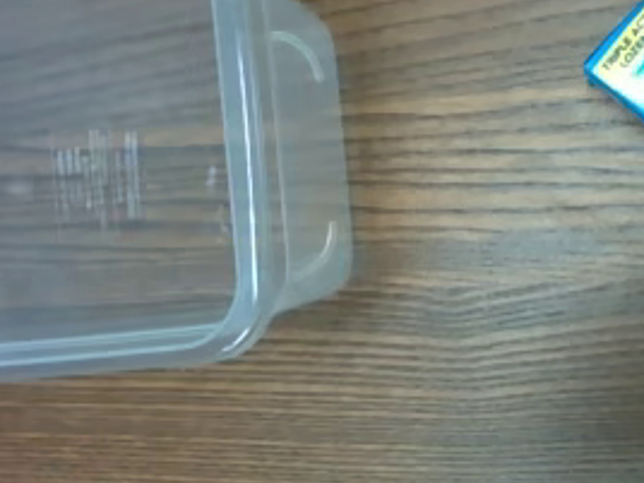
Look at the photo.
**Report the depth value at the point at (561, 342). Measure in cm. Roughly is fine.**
It's roughly 28 cm from the lens.

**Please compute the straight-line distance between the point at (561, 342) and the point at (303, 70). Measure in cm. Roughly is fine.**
I get 13 cm.

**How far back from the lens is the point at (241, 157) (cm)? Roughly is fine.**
The point at (241, 157) sits about 21 cm away.

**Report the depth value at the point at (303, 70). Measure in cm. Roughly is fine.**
27 cm.

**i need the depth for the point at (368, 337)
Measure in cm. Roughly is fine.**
Depth: 31 cm.

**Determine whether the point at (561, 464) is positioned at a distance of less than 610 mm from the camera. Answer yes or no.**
yes

